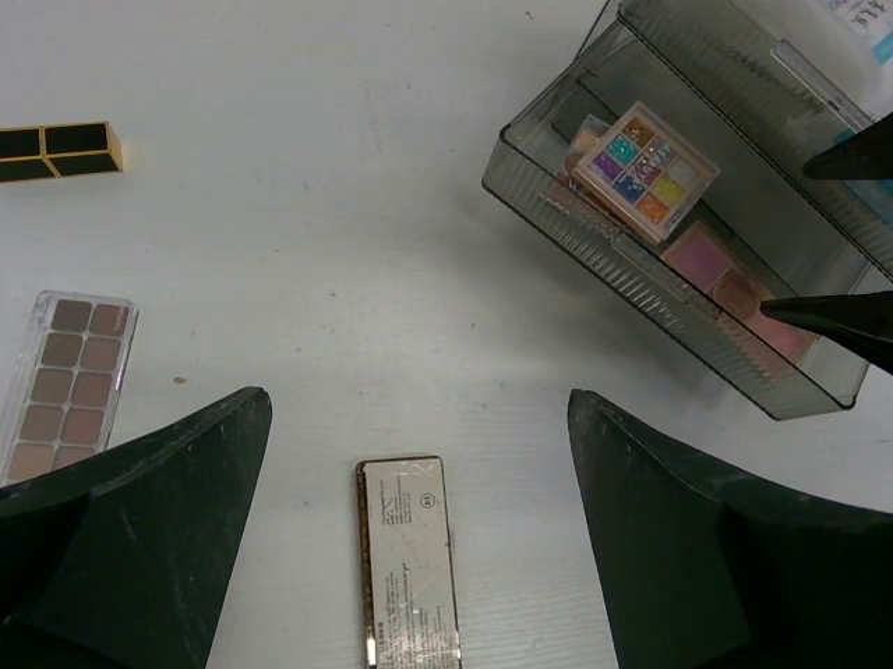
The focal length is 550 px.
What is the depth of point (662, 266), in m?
0.29
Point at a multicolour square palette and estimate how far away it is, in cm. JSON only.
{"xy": [642, 170], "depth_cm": 34.0}
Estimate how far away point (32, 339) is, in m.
0.31
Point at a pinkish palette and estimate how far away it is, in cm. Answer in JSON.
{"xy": [733, 290], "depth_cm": 33.9}
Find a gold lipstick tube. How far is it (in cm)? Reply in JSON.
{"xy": [56, 151], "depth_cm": 32.6}
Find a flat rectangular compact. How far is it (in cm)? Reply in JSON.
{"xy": [408, 565], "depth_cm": 31.5}
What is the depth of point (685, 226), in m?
0.36
